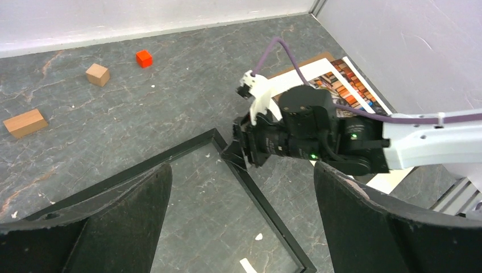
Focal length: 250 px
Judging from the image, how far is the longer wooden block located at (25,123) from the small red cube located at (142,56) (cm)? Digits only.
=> 25.2
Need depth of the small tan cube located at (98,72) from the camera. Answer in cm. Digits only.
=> 48.8
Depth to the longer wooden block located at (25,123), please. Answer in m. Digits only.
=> 0.410
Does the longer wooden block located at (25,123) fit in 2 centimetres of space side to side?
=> No
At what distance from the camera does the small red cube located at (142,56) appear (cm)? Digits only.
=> 54.6
